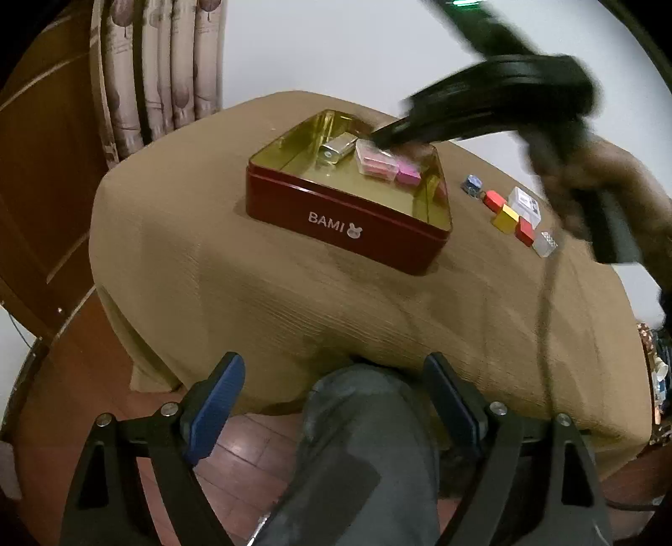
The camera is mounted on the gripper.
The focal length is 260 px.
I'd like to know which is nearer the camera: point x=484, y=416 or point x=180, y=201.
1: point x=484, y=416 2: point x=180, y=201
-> 1: point x=484, y=416
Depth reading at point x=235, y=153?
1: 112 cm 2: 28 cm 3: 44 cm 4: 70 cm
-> 2: 28 cm
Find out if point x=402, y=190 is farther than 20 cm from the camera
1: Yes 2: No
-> 1: Yes
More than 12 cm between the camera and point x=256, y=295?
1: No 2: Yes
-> 2: Yes
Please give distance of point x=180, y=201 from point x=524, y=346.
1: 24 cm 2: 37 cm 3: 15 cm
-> 2: 37 cm
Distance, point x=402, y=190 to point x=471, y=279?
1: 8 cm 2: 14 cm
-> 2: 14 cm
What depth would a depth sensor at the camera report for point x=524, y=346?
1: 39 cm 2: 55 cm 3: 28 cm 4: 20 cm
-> 4: 20 cm
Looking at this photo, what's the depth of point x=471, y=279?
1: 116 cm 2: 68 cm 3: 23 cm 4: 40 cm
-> 3: 23 cm
